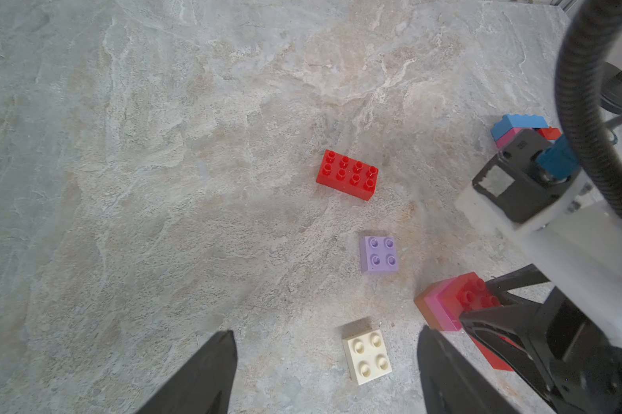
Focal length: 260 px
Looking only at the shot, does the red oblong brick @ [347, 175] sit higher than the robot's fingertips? yes
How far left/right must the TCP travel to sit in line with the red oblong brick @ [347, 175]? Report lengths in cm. right: 2
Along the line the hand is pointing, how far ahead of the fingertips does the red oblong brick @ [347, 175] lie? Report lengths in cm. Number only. 19
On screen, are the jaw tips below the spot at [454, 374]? no
